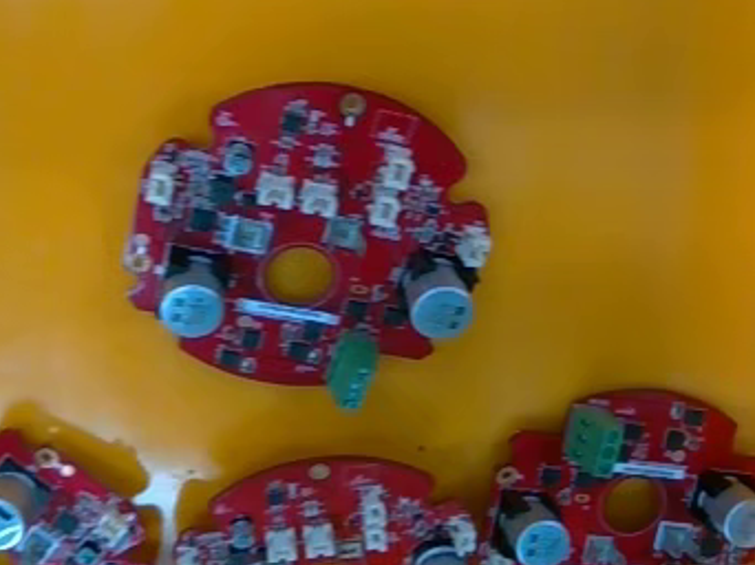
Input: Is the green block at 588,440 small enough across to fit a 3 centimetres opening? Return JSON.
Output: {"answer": true}
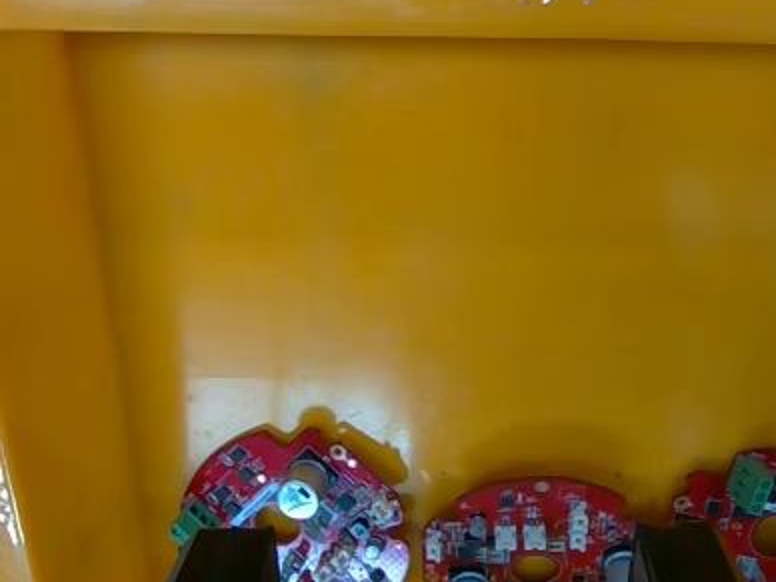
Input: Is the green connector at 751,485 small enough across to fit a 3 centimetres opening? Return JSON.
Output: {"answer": true}
